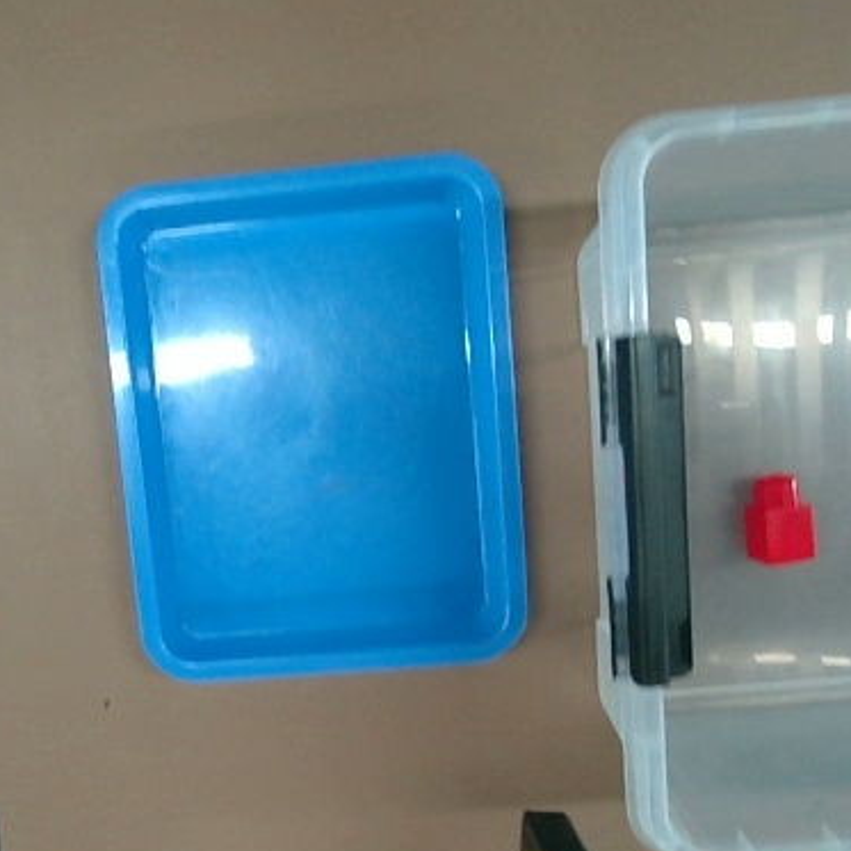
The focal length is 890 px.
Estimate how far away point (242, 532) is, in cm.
62.6
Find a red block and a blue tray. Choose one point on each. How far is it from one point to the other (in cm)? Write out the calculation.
Red block: pixel (776, 521), depth ≈ 57.4 cm
Blue tray: pixel (311, 320), depth ≈ 60.3 cm
Difference in the image plane ≈ 33.3 cm
Depth difference = 60.3 - 57.4 = 2.9 cm
Total distance = √(difference in the image plane² + depth difference²) = √(33.3² + 2.9²) = 33.4 cm
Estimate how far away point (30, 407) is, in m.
0.619
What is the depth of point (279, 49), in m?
0.580
